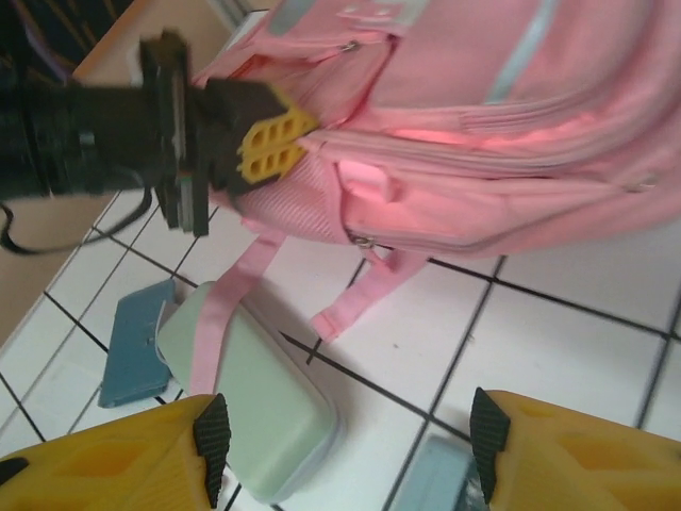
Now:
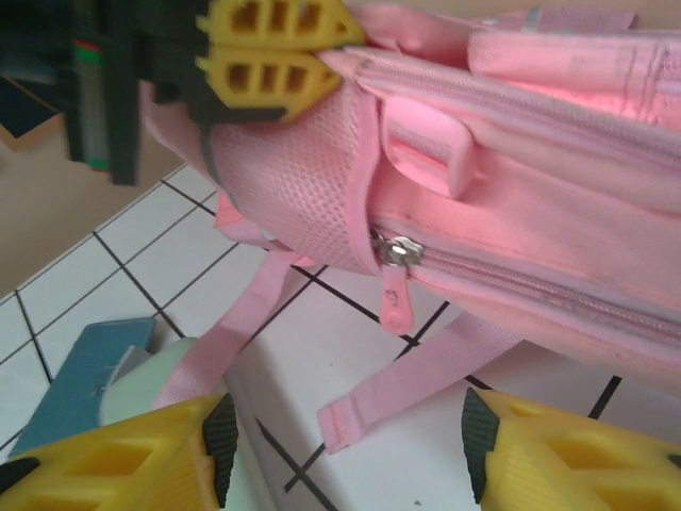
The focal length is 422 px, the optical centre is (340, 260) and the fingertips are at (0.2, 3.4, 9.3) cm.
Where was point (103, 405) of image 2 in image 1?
[157, 349]
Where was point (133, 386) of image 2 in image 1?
[175, 327]
